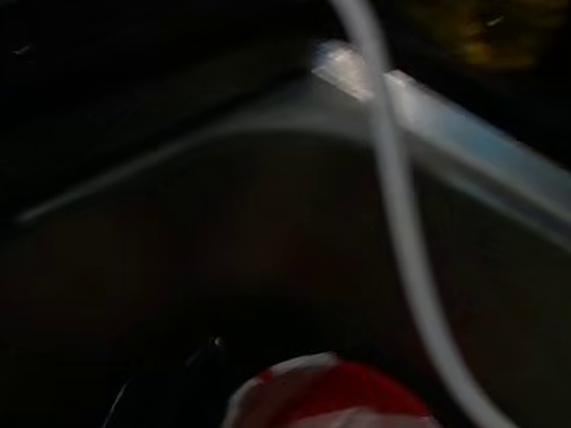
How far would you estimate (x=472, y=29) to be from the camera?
29.8 centimetres

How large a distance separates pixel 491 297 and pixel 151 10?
18.3 cm

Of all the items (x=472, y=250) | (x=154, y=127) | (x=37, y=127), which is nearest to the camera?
(x=37, y=127)

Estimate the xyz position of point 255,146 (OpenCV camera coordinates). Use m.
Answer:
(-0.011, -0.027, 0.267)

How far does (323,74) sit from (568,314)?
0.155 meters

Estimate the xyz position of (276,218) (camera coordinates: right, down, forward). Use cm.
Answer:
(-0.3, 0.2, 28.4)

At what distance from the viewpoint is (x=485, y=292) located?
0.926 feet

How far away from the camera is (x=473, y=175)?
0.274m

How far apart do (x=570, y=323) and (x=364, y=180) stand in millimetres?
109

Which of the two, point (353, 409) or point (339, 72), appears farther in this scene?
point (353, 409)

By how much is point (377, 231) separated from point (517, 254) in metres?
0.062

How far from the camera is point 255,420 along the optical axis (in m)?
0.322

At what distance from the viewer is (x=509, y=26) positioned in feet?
0.948

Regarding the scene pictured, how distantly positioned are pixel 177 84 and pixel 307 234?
0.087 metres

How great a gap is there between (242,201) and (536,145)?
12.8 centimetres

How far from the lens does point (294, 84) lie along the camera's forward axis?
295 millimetres

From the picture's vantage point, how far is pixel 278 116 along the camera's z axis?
277 mm

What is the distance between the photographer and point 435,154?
279 mm

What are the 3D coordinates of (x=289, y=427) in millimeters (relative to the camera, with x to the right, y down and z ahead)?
(2, 116, 347)

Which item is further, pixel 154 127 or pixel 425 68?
pixel 425 68

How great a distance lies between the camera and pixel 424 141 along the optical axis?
28.1 centimetres

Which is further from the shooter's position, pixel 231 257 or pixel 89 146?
pixel 231 257

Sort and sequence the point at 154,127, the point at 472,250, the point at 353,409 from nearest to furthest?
the point at 154,127 < the point at 472,250 < the point at 353,409
